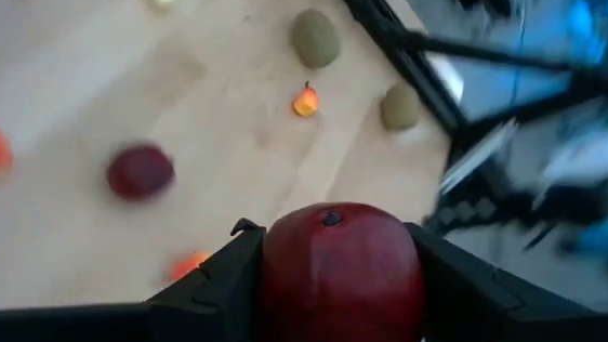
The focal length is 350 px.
Operator: Depth estimate for the dark red ball at (340, 277), please.
Robot: 76 millimetres
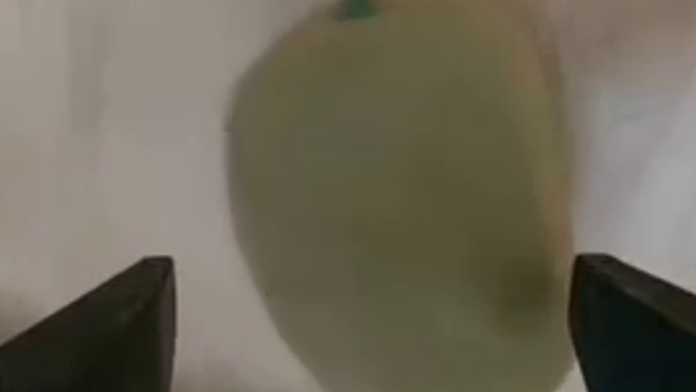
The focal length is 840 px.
Operator: Depth estimate for the olive-brown oval fruit at (403, 205), please.
Robot: 118 millimetres
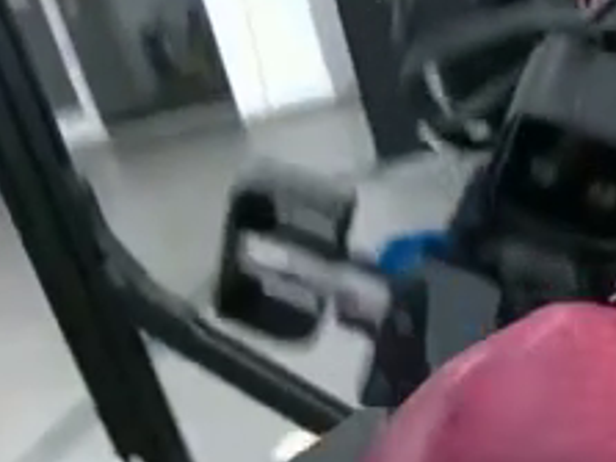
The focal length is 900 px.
Operator: Depth estimate for the spot at (435, 65), please.
Robot: 303 millimetres
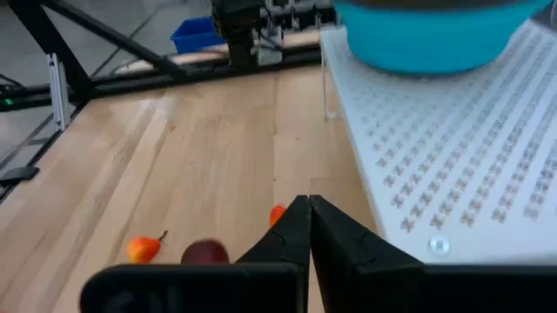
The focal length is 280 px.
Operator: Depth estimate for the spot at (366, 36), please.
Robot: 236 millimetres
